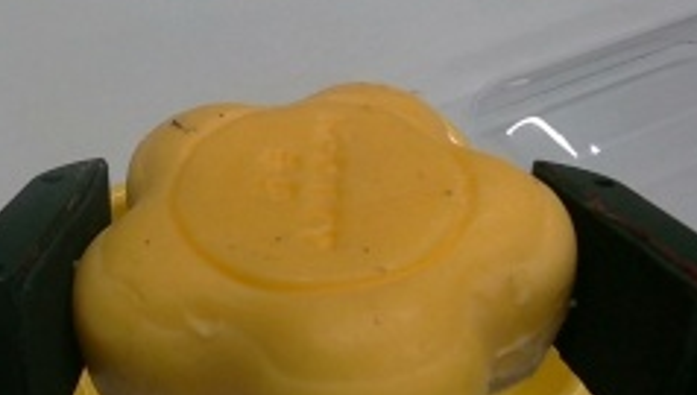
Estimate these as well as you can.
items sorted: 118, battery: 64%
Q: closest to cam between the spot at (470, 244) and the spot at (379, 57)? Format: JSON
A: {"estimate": "spot at (470, 244)"}
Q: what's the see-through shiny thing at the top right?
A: a piece of clear plastic, maybe packaging
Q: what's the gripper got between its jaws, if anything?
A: a yellow flower-shaped object, maybe soap
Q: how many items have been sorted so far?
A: 118 items
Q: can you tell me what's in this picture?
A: a yellow flower-shaped object that looks like a bar of soap sits between two dark gripper jaws, with a clear plastic item behind it on a pale surface.
